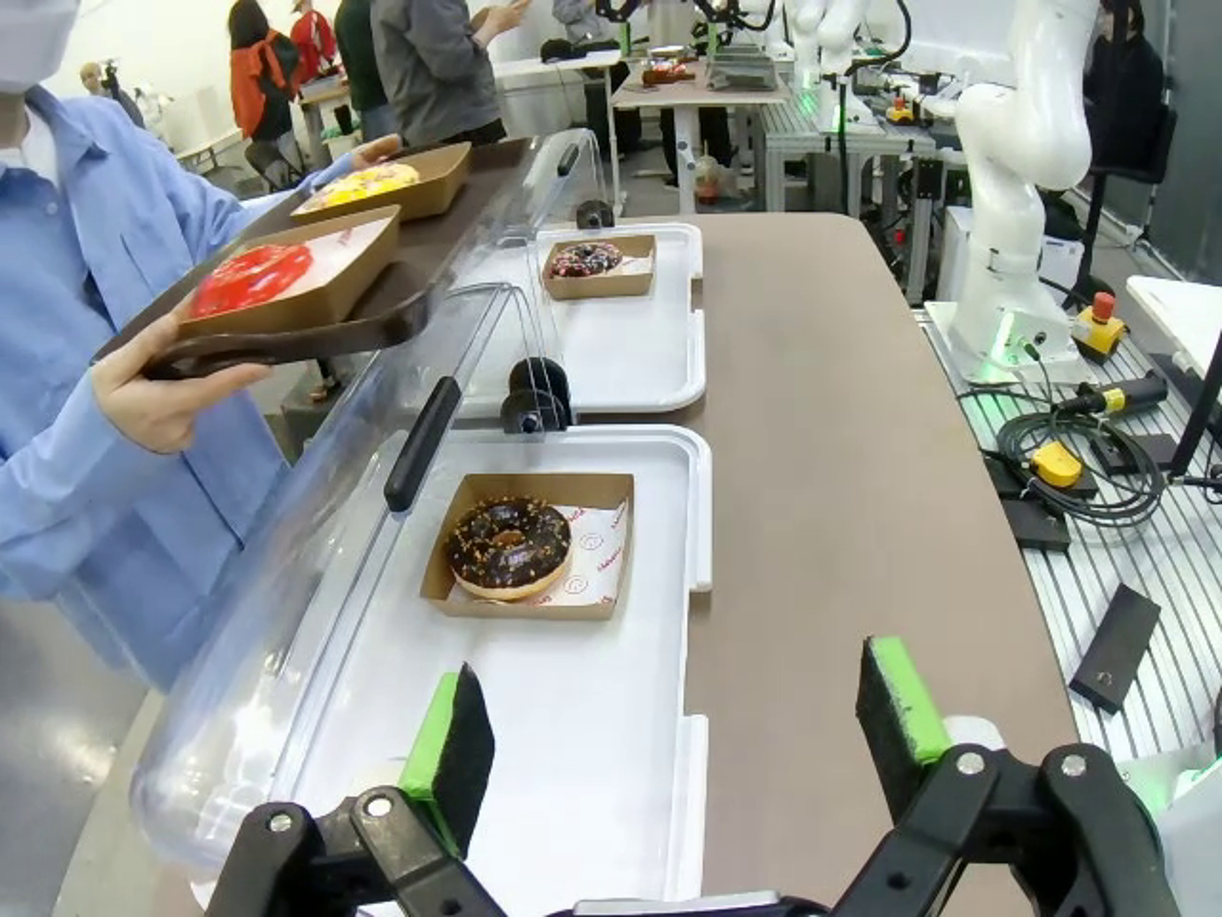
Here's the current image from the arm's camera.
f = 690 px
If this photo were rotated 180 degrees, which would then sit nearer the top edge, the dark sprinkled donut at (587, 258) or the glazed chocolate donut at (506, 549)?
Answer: The glazed chocolate donut.
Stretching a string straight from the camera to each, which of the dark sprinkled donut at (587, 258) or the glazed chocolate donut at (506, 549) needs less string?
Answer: The glazed chocolate donut.
